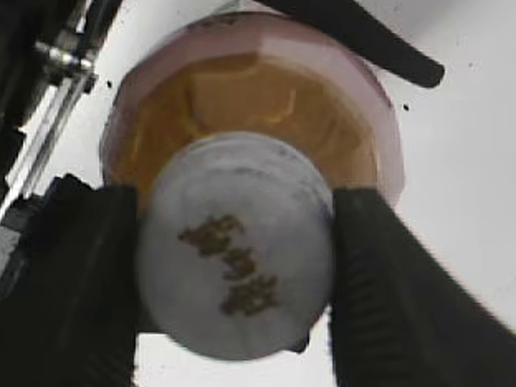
**Tell me the width of the grey-white cap in the real world. (Unit: centimetres)**
2.6

**Camera-to-grey-white cap range in centimetres?**
10.9

**What depth would a depth sensor at the camera report for the bottle in centimetres?**
14.5

